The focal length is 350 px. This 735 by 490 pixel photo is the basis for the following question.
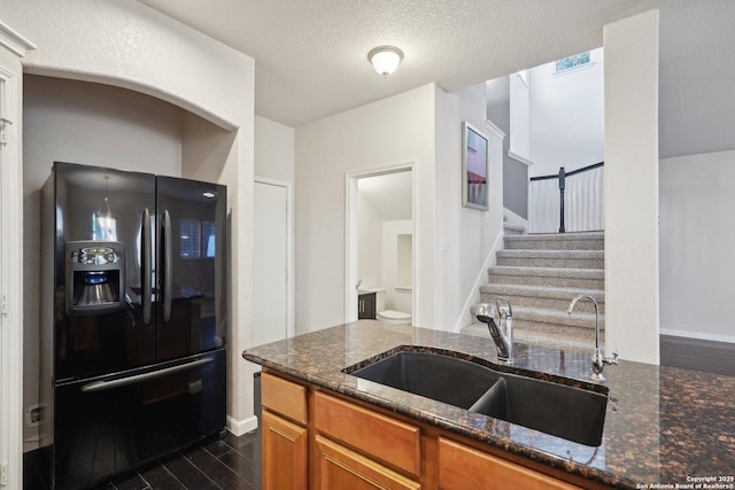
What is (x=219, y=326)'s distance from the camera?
245 centimetres

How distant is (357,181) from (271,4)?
75.2 inches

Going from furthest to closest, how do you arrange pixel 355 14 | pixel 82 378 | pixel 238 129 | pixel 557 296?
pixel 557 296 → pixel 238 129 → pixel 355 14 → pixel 82 378

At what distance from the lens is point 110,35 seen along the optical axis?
1967 millimetres

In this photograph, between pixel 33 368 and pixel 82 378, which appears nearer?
pixel 82 378

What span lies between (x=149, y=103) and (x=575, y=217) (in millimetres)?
5668

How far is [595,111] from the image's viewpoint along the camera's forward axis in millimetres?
5676

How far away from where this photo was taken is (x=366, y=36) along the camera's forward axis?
2.42 meters

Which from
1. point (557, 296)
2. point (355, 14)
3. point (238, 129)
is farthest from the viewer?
point (557, 296)

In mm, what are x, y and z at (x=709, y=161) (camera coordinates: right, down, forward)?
(4899, -1202, 5027)

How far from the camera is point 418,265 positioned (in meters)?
3.14

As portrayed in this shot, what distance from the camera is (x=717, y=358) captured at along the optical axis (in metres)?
4.05

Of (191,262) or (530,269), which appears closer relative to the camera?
(191,262)

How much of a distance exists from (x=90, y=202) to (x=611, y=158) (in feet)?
10.1

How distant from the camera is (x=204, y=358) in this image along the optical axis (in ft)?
7.71

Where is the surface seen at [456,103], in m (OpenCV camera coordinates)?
(0.87, -1.39, 3.44)

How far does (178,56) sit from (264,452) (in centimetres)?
237

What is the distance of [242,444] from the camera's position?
2422mm

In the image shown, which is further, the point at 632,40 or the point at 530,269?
the point at 530,269

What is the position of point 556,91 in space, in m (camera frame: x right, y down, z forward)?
(3.27, -2.66, 6.06)

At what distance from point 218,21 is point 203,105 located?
530 mm

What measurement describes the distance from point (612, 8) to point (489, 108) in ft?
11.8

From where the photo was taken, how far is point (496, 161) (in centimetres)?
431
